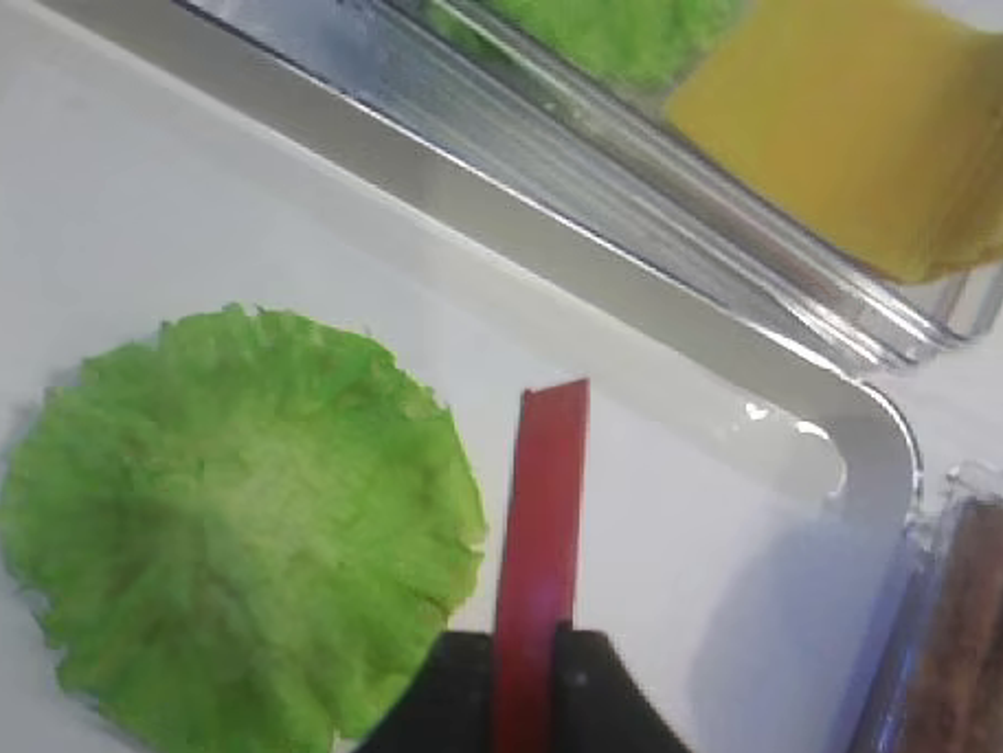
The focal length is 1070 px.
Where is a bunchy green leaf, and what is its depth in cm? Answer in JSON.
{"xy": [240, 514], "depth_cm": 27.8}
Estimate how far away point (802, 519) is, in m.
0.345
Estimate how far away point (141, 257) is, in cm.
30.2
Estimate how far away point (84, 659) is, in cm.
26.2
